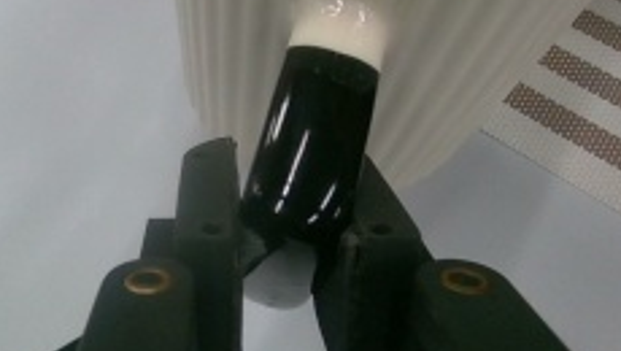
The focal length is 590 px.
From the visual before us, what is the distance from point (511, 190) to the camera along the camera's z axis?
0.678 ft

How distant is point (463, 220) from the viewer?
0.200 meters

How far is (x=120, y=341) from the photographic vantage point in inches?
2.26

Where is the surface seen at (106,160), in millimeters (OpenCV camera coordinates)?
(-69, -5, 190)

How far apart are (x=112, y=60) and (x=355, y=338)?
0.163m

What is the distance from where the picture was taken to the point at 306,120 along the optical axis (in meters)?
0.071

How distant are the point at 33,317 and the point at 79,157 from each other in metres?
0.054

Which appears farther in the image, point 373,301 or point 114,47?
point 114,47

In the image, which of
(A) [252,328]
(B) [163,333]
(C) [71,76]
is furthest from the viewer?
(C) [71,76]

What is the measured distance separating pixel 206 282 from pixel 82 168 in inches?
5.34

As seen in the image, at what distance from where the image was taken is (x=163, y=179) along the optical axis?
191 millimetres

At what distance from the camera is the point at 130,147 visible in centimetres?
19.4

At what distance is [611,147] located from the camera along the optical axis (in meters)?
0.218

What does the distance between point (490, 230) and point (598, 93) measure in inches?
2.73

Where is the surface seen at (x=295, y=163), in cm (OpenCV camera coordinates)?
(-0.2, -0.1, 7.1)

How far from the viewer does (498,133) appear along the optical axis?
0.213 metres

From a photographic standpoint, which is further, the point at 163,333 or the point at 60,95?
the point at 60,95

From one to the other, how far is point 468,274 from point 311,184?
0.067ft

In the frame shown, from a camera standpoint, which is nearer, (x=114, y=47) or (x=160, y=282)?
(x=160, y=282)

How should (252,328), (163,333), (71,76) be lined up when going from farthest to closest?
(71,76), (252,328), (163,333)

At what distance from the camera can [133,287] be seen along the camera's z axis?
0.214 feet

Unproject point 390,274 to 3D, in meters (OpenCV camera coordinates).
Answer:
(0.009, 0.012, 0.072)
